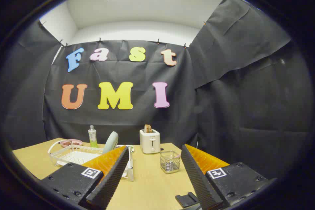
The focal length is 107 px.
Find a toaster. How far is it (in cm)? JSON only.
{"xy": [149, 141], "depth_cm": 65.5}
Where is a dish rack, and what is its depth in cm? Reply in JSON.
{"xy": [75, 155], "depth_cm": 42.8}
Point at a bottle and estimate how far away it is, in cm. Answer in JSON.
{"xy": [92, 136], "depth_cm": 64.5}
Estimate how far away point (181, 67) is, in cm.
117.5
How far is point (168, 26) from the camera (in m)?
1.148
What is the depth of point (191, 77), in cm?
117.9
